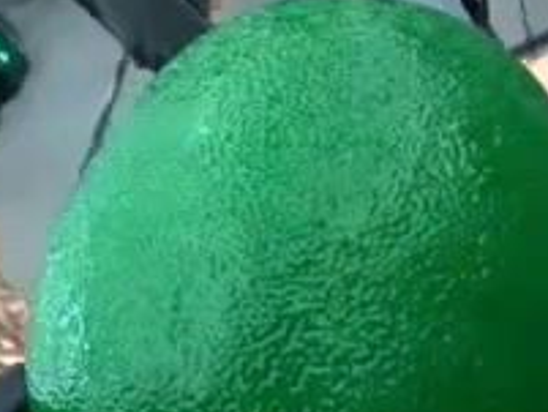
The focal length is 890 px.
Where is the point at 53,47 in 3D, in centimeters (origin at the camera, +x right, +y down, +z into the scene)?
(-120.2, -85.2, 477.5)

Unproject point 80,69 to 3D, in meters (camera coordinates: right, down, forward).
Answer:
(-0.944, -0.657, 4.278)

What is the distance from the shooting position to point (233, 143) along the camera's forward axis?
0.284 feet

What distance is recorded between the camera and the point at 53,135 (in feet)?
12.571

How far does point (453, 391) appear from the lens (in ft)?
0.268

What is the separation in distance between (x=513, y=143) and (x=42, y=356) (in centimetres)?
5.2

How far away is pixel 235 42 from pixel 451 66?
0.023 metres

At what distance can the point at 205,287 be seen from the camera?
81mm

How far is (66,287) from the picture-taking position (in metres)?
0.088

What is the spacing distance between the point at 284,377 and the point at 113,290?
0.061ft

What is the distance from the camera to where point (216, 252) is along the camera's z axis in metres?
0.082

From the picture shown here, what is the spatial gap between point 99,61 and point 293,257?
424.4 centimetres

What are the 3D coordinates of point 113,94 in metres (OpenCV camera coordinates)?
(-0.690, -0.473, 3.764)

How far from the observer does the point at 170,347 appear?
0.264 ft

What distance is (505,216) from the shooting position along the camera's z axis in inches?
3.39

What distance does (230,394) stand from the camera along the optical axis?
0.079m
